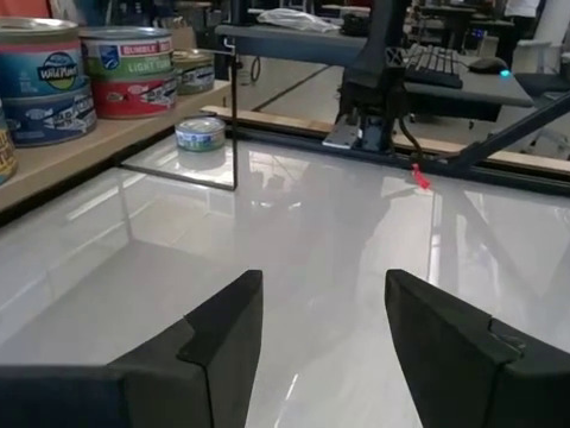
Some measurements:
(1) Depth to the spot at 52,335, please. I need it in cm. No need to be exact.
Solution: 32 centimeters
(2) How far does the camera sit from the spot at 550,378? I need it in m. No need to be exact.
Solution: 0.05 meters
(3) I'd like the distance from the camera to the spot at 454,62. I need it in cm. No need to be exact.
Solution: 106 centimeters
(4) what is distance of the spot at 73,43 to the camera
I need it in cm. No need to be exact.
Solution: 27 centimeters
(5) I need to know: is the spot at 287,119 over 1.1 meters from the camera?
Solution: no
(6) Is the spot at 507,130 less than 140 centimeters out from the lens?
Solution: yes
